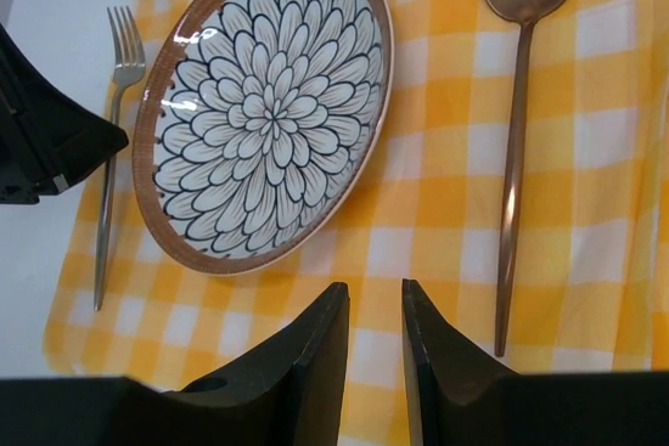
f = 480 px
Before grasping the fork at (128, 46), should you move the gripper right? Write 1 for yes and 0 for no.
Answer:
0
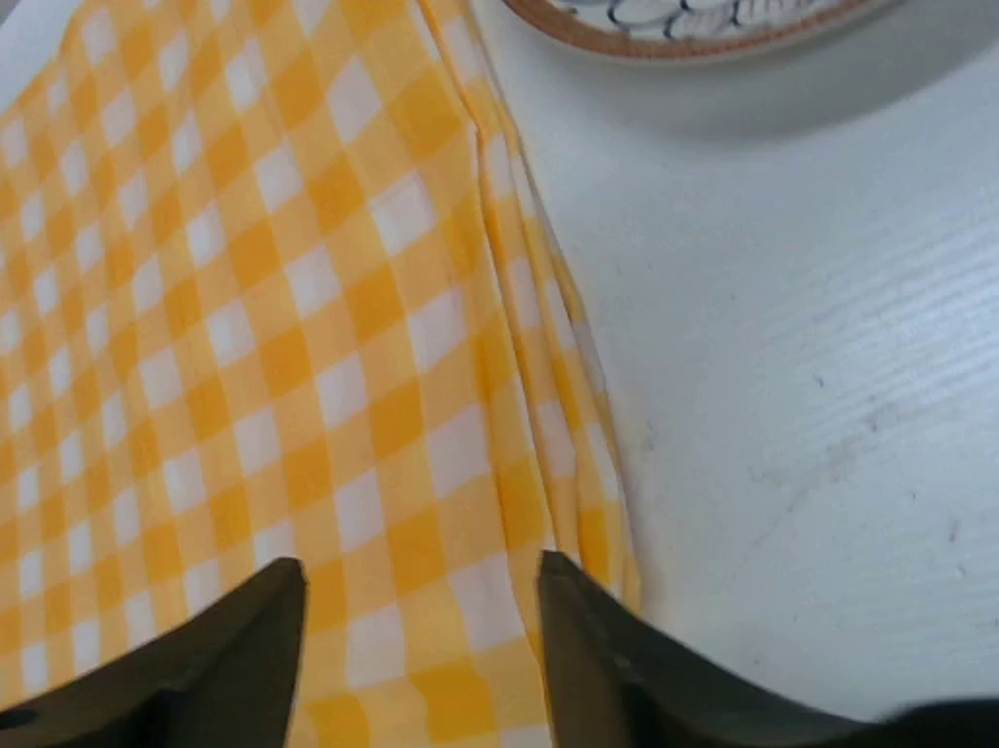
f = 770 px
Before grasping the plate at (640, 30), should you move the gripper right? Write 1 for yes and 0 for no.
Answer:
1
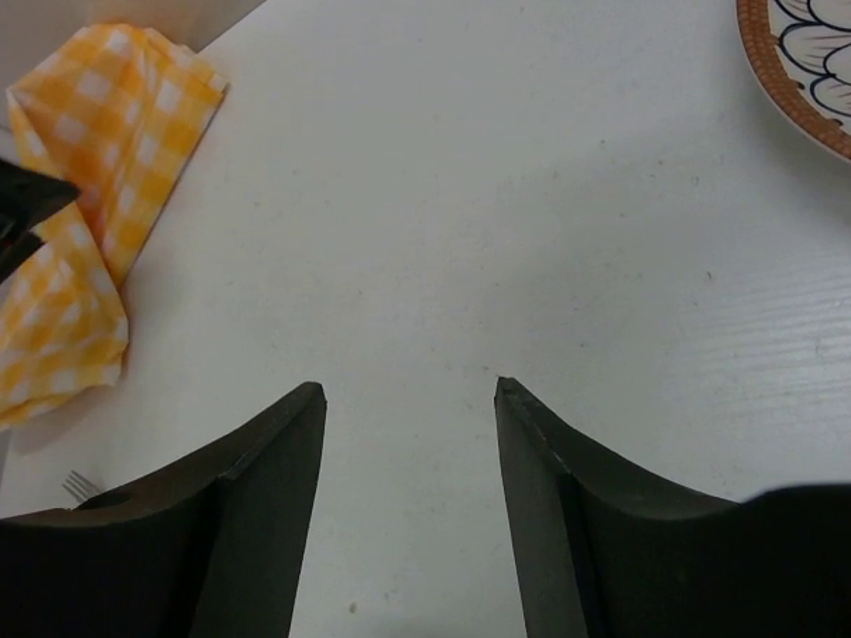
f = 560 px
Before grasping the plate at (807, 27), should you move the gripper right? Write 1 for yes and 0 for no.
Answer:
1
